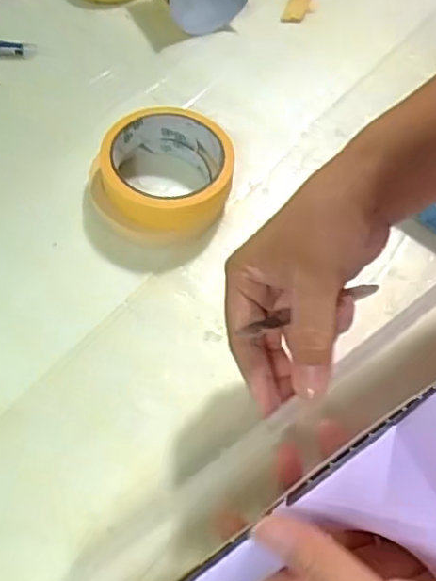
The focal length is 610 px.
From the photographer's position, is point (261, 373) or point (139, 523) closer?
point (261, 373)

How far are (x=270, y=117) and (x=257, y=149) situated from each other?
0.137 feet

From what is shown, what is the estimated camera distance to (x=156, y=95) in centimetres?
50.8

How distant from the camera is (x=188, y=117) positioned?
438mm

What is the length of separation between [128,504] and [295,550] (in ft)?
0.425

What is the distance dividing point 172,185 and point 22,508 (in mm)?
247

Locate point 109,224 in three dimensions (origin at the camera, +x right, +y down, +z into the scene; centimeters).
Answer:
(-7.6, -4.7, 42.5)

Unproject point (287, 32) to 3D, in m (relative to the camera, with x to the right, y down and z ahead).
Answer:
(0.065, -0.241, 0.557)

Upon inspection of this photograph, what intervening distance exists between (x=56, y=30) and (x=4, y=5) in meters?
0.067

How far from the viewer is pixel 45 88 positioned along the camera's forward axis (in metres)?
0.511

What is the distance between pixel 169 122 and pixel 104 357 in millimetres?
183

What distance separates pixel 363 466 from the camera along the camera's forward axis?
0.866ft

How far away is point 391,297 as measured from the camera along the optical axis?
420mm

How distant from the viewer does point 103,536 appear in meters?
0.329

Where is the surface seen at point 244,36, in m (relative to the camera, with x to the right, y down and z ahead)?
(0.024, -0.233, 0.546)

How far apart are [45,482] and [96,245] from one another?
16.2cm

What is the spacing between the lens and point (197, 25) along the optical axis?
545 mm

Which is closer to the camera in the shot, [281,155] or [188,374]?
[188,374]

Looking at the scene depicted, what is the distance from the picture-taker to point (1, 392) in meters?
0.368

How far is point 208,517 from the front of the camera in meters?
0.339

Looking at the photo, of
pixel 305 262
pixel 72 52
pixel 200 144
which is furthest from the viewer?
pixel 72 52

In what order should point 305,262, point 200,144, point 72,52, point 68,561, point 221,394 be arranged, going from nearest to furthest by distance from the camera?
point 305,262, point 68,561, point 221,394, point 200,144, point 72,52

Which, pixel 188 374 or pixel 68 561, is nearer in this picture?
pixel 68 561
